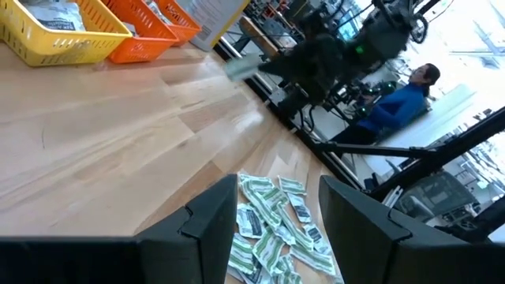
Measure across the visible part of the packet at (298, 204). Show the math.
Actual size ≈ 5.6 cm
Opposite edges: (294, 194), (307, 223)
Size in pixels = √((307 - 294)² + (223 - 194)²) = 32 px
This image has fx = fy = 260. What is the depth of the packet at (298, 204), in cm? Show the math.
Distance = focal length × actual size / size in pixels = 260 × 5.6 / 32 = 45.5 cm
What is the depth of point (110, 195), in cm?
22.6
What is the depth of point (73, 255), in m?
0.03
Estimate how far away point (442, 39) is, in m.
4.05
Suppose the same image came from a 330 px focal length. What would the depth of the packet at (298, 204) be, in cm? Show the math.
Distance = focal length × actual size / size in pixels = 330 × 5.6 / 32 = 57.7 cm
